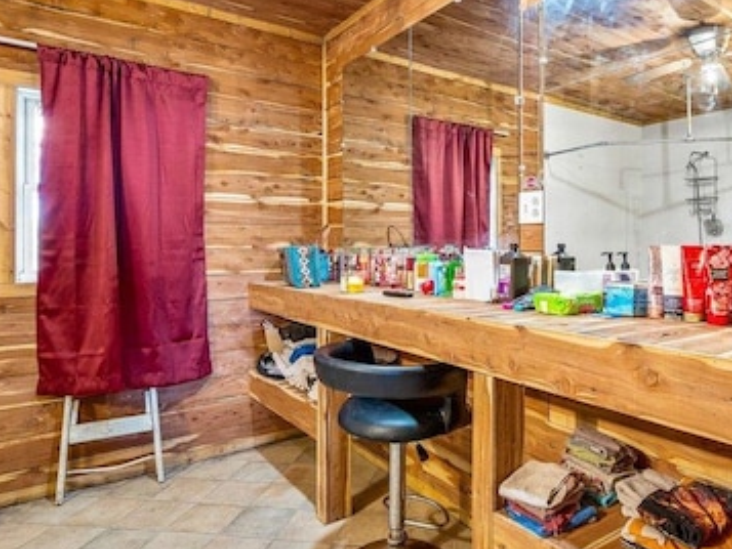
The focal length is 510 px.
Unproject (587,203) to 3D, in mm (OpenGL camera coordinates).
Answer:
(913, 289, -1943)

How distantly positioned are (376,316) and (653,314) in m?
0.86

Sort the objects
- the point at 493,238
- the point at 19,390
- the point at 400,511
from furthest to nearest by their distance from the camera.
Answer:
the point at 19,390 → the point at 493,238 → the point at 400,511

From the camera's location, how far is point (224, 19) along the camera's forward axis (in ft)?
9.57

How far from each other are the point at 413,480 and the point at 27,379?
183cm

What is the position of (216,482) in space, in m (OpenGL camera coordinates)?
(-0.70, -1.03, -2.74)

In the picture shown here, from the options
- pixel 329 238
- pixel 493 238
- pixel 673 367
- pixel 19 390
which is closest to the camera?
pixel 673 367

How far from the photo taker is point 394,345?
1629mm

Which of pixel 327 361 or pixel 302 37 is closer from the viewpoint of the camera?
pixel 327 361

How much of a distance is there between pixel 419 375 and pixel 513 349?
0.34m

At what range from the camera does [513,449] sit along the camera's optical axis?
4.41ft

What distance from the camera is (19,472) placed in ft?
8.80

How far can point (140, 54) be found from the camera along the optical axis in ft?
9.13

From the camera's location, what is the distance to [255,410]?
10.3ft

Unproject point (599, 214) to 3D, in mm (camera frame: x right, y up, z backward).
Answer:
(970, 249, -1950)

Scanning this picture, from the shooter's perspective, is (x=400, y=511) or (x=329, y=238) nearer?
(x=400, y=511)

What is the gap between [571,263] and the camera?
172 centimetres

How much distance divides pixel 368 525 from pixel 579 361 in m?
1.51

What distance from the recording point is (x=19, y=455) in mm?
2679

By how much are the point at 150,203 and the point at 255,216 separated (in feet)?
1.76

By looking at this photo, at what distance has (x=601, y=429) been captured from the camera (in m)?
1.40

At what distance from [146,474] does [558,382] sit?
2.50 metres

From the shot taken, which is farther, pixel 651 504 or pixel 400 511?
pixel 400 511
